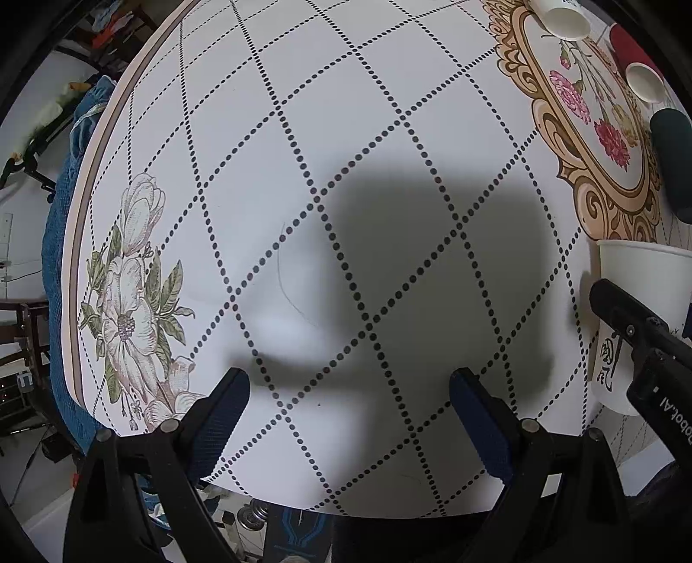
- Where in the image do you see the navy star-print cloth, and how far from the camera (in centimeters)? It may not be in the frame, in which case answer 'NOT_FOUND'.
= NOT_FOUND
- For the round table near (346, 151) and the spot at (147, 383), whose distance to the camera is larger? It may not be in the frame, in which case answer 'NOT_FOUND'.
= spot at (147, 383)
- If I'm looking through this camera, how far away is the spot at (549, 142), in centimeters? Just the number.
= 11.8
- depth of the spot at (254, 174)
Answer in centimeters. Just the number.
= 13.2
